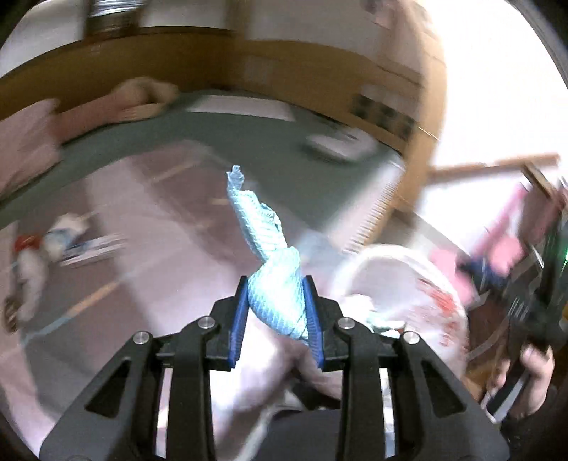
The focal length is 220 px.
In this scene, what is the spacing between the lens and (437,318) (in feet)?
0.975

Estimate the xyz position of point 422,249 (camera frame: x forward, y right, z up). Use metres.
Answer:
(1.069, 0.862, -0.123)

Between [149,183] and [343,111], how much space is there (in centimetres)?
107.5

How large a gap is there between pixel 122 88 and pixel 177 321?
3.744 ft

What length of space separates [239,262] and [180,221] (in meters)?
0.147

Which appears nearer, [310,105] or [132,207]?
[132,207]

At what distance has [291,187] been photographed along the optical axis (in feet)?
1.757

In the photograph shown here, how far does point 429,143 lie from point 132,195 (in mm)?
819

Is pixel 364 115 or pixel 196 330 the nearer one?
pixel 196 330

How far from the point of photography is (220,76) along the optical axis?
1371 mm

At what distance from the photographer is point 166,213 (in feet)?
1.297

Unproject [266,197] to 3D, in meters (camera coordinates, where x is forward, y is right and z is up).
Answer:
(0.486, -0.021, 0.069)

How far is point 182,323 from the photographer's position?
25.7 cm

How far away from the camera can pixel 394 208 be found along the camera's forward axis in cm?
69.1

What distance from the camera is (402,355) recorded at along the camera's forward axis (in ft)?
0.182

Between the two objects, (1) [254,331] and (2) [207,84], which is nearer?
(1) [254,331]

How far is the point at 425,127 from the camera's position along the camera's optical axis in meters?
0.490

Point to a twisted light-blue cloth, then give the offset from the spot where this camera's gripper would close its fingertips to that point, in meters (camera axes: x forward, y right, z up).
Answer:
(274, 305), offset (-0.034, 0.000, -0.001)
